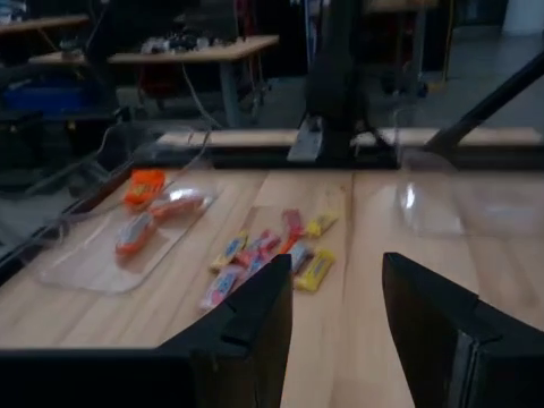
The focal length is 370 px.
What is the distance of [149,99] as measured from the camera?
3586 mm

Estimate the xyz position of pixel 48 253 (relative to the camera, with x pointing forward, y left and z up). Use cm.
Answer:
(48.1, 28.1, -6.2)

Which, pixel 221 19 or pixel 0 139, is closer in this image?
pixel 0 139

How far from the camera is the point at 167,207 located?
0.506 metres

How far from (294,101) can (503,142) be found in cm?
325.0

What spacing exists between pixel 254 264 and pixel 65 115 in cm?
236.7

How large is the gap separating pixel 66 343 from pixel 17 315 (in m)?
0.083

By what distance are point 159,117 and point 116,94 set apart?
0.442m

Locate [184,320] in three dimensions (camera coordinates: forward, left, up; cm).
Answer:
(35.7, 8.4, -11.1)

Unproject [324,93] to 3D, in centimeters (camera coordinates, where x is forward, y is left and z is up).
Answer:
(53.4, -7.8, 16.2)

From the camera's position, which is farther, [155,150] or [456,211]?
[155,150]

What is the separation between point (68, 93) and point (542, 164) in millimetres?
3064

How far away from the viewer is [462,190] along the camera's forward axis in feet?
1.640

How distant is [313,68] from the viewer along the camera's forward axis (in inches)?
21.16

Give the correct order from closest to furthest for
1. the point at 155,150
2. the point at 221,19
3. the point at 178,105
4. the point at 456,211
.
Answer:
the point at 456,211
the point at 155,150
the point at 221,19
the point at 178,105

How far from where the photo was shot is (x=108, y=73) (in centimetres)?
313.8

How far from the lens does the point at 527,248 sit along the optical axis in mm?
384

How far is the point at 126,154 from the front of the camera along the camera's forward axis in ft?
2.186

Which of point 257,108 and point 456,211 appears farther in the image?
point 257,108

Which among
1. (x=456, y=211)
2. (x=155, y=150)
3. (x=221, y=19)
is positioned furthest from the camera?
(x=221, y=19)

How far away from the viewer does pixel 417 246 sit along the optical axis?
410mm

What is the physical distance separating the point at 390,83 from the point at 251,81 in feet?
3.982

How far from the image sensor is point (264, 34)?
3.381 meters
